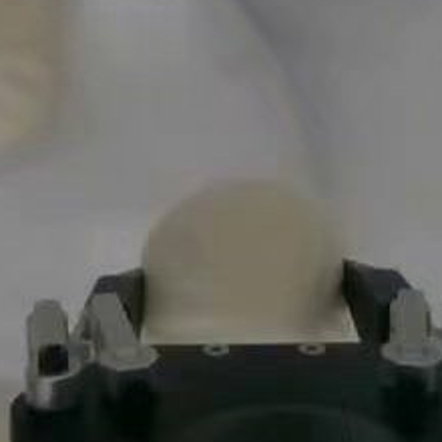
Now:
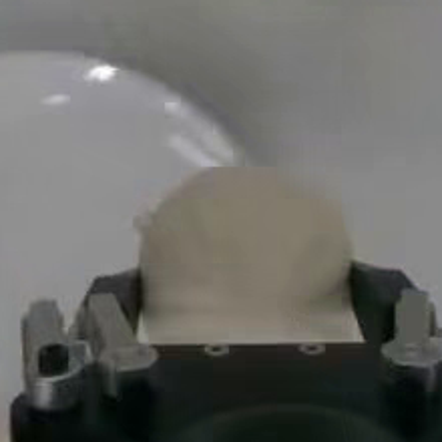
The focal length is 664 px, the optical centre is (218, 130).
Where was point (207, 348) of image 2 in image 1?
on the gripper
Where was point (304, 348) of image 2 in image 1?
on the gripper
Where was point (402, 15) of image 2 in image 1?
out of view
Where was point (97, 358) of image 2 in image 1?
on the gripper
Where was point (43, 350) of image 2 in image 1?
on the gripper
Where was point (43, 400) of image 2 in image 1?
on the gripper
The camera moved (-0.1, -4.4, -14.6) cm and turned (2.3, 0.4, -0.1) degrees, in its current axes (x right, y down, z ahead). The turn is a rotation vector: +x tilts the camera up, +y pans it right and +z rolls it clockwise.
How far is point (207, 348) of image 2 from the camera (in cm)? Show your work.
Match in image 1: it moves with the camera, so can't triangulate
Depth ≈ 16.5 cm
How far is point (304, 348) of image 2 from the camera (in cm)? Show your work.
Match in image 1: it moves with the camera, so can't triangulate
Depth ≈ 16.4 cm
